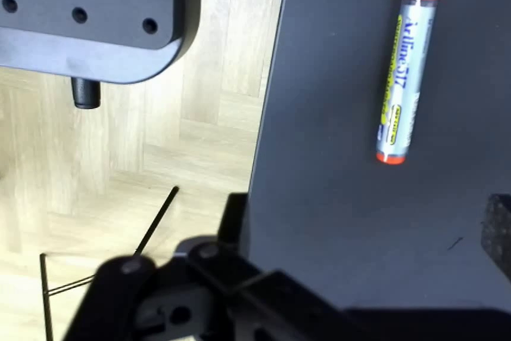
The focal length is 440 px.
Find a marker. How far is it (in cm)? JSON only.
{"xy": [408, 80], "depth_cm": 23.8}
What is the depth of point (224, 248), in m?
0.118
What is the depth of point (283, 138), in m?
0.278
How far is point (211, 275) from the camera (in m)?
0.105
